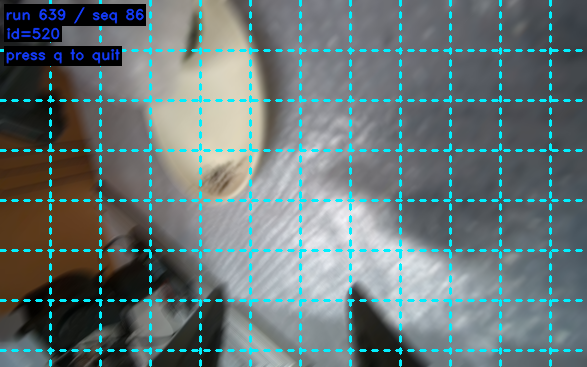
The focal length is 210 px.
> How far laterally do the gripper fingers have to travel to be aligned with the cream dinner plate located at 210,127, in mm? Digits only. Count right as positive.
-72
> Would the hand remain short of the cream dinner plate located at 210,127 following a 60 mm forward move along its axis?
yes
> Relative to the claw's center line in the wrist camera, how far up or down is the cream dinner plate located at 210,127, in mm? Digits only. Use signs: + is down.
-45
